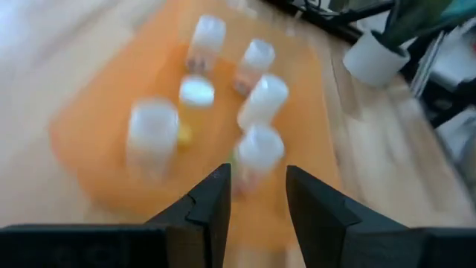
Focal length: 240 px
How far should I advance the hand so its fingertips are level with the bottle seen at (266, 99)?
Approximately 131 millimetres
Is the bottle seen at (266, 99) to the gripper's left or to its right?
Right
